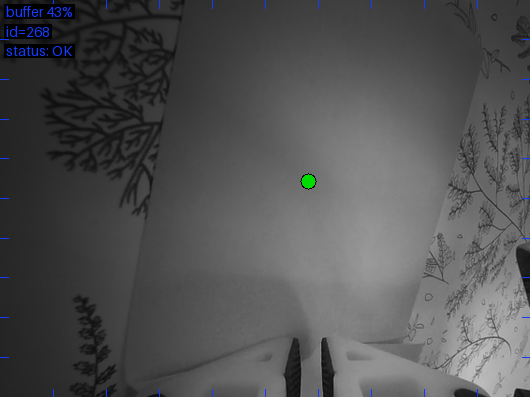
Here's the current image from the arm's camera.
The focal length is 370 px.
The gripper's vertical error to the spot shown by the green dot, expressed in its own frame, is 43mm up.
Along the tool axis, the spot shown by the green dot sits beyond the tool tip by 9mm.
